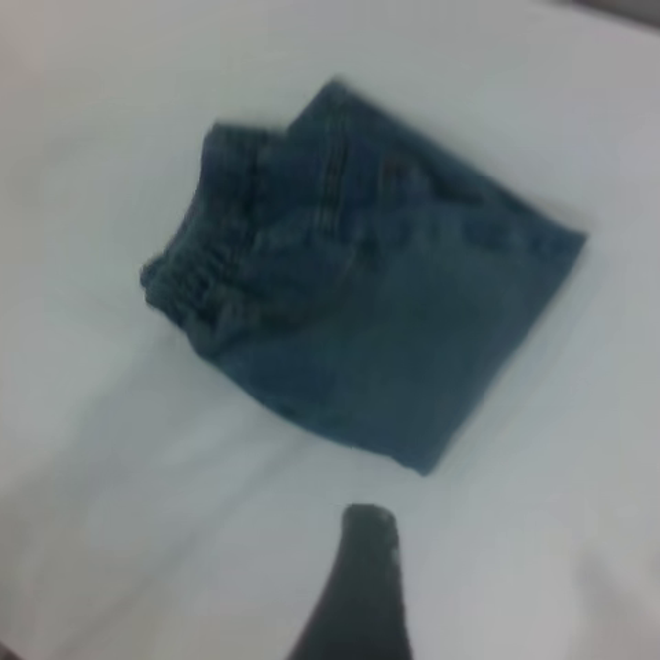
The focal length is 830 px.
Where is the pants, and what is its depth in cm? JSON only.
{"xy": [377, 323], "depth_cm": 52.9}
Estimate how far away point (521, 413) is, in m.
0.520
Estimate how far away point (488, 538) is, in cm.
50.8
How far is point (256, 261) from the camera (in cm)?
57.7
